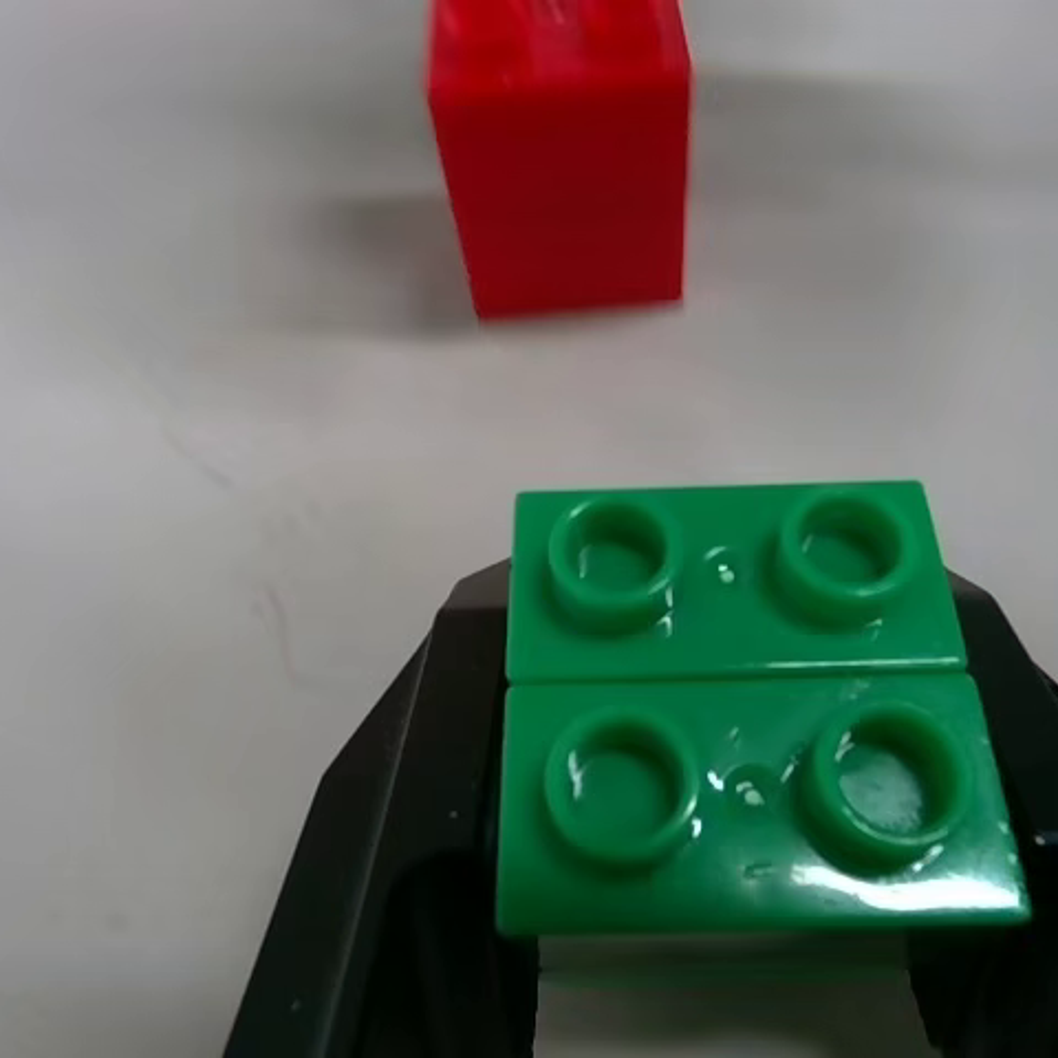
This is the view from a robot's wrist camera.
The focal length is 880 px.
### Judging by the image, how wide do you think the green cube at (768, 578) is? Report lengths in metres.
0.016 metres

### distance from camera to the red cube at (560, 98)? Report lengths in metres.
0.101 metres

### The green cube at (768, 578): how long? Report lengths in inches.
1.4 inches

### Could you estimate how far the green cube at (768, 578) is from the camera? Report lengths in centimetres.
7.0 centimetres

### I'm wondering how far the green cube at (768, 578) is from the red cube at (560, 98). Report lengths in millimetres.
65 millimetres

